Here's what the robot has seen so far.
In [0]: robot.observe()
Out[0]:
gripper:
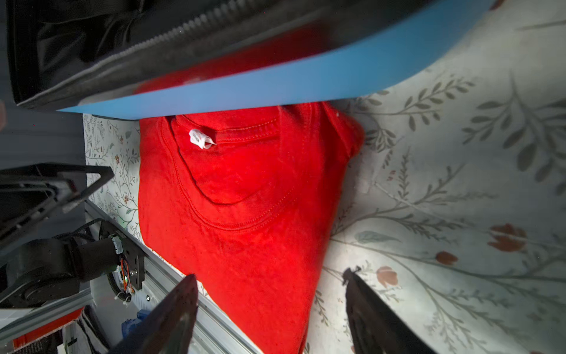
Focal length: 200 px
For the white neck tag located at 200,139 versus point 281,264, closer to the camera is point 281,264.
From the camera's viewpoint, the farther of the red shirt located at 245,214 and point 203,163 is point 203,163.
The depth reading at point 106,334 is 21 inches.
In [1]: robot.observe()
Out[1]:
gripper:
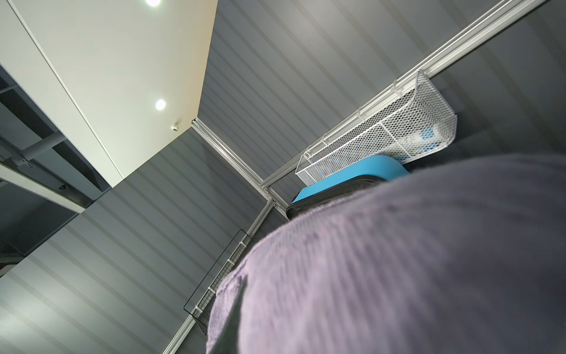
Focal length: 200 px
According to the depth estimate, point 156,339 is 28 inches from the camera.
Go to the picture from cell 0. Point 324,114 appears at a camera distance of 4 inches.
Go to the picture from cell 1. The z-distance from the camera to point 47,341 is 24 inches.
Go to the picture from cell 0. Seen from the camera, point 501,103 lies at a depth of 3 inches.
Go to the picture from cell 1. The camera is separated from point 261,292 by 3 inches.
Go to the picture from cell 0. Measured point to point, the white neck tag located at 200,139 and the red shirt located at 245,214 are 3 inches apart.
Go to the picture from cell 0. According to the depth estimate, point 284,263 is 5 inches from the camera.
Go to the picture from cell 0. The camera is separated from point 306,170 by 5 inches.
